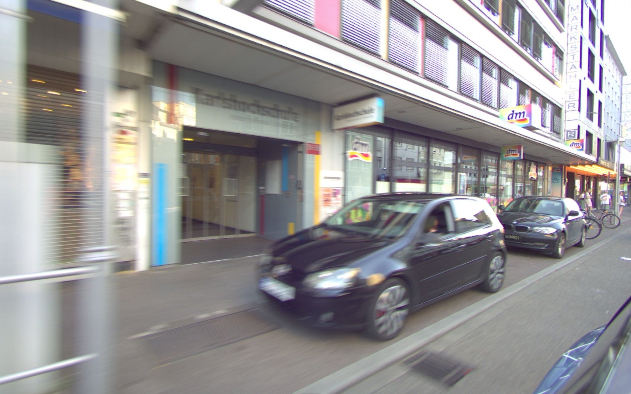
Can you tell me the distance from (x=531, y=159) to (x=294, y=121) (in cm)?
1616

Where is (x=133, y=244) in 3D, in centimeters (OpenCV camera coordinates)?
(-292, 81, 534)

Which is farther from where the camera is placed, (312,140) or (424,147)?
(424,147)

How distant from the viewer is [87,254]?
5.30 m

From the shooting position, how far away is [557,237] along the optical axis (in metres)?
7.49

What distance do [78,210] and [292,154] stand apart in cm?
441

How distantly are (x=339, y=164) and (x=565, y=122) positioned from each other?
21.8 meters

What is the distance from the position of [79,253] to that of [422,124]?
9.58 m

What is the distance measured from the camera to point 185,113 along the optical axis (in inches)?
229

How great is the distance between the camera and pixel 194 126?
5877 millimetres

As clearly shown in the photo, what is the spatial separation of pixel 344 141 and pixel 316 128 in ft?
3.37

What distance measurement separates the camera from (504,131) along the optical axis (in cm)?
1172

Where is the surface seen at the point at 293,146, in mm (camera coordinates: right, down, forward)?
(-438, -1083, 7920)

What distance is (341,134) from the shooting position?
838 centimetres

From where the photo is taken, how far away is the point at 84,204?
4.88m

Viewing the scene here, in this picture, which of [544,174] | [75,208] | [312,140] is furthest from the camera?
[544,174]

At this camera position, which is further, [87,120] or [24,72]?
[87,120]

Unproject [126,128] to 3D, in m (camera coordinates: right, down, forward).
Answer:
(-2.97, -1.00, 5.25)

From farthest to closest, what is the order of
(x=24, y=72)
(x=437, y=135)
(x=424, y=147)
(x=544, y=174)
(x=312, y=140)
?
(x=544, y=174) > (x=424, y=147) > (x=437, y=135) > (x=312, y=140) > (x=24, y=72)

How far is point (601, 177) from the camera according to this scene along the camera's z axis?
31637 millimetres

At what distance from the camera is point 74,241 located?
17.1ft

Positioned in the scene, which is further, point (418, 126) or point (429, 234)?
point (418, 126)

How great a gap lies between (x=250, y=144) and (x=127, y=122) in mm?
4517
